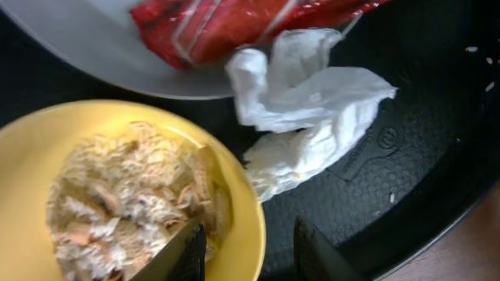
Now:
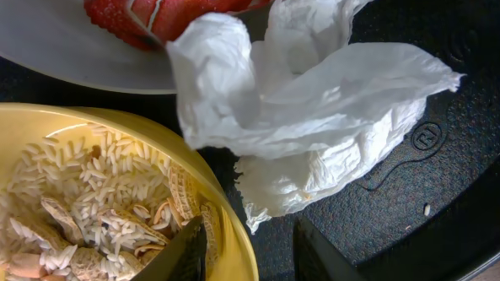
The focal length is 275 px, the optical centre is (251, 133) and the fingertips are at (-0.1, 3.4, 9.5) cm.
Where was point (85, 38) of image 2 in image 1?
[136, 58]
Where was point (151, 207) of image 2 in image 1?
[175, 190]
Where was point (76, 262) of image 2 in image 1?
[119, 230]
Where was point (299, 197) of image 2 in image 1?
[293, 178]
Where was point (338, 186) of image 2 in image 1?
[321, 167]
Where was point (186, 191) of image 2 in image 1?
[206, 176]
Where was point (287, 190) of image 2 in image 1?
[284, 171]
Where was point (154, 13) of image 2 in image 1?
[193, 42]
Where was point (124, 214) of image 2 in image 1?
[156, 194]
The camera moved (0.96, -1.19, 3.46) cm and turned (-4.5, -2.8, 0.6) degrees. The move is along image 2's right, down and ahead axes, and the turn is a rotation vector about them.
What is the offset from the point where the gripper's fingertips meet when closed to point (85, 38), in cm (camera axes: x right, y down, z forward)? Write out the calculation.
Match in image 1: (136, 58)
Lens distortion: small
With the camera's turn undone = (136, 58) rotated by (4.5, 2.8, -0.6) degrees = (148, 37)
Disparity in x = 148 - 85 = 63 px
Pixels from centre = 148 - 251 = -103 px
Depth = (focal length * move right - pixels from centre * move ahead) / disparity = (275 * 0.96 - (-103) * 3.46) / 63 = (264 - (-356.38)) / 63 = 620.38 / 63 = 9.8 cm
Right of the camera = (x - centre x) * depth / focal length = (85 - 251) * 9.8 / 275 = -5.9 cm
Down from the camera = (y - centre y) * depth / focal length = (38 - 133) * 9.8 / 275 = -3.4 cm
Offset = (right, down, depth) - fingertips = (-5.9, -3.4, 9.8) - (-0.1, 3.4, 9.5) = (-5.8, -6.8, 0.3) cm
If I closed now, would that point be between the fingertips? no
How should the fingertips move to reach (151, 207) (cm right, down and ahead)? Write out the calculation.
Match in image 1: (175, 190)
Lens distortion: small
With the camera's turn undone = (175, 190) rotated by (4.5, 2.8, -0.6) degrees = (191, 168)
Disparity in x = 191 - 151 = 40 px
Pixels from centre = 191 - 251 = -60 px
Depth = (focal length * move right - pixels from centre * move ahead) / disparity = (275 * 0.96 - (-60) * 3.46) / 40 = (264 - (-207.6)) / 40 = 471.6 / 40 = 11.8 cm
Right of the camera = (x - centre x) * depth / focal length = (151 - 251) * 11.8 / 275 = -4.3 cm
Down from the camera = (y - centre y) * depth / focal length = (207 - 133) * 11.8 / 275 = 3.2 cm
Offset = (right, down, depth) - fingertips = (-4.3, 3.2, 11.8) - (-0.1, 3.4, 9.5) = (-4.2, -0.2, 2.3) cm
If I closed now, would that point be between the fingertips? no
